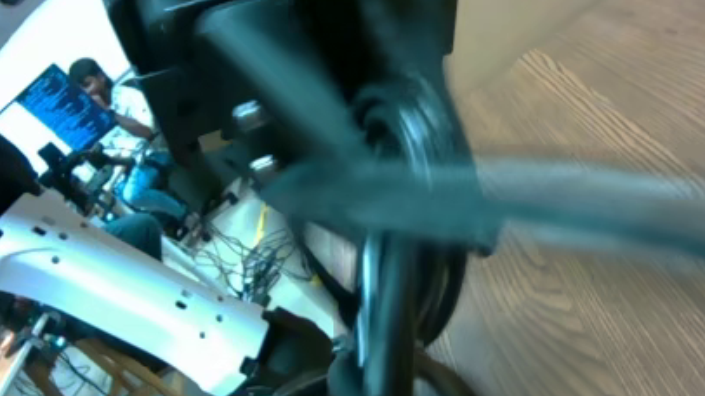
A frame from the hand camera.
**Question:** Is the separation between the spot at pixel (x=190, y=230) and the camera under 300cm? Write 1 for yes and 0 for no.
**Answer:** 0

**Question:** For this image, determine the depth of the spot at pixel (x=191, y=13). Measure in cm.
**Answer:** Approx. 14.6cm

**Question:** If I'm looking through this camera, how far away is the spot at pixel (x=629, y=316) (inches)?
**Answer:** Approx. 17.5in

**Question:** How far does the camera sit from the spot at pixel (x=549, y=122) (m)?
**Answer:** Approx. 0.730m

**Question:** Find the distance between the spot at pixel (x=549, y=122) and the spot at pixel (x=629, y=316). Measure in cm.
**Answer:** Approx. 34.9cm

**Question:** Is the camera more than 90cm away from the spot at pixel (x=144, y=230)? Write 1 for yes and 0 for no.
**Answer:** 1

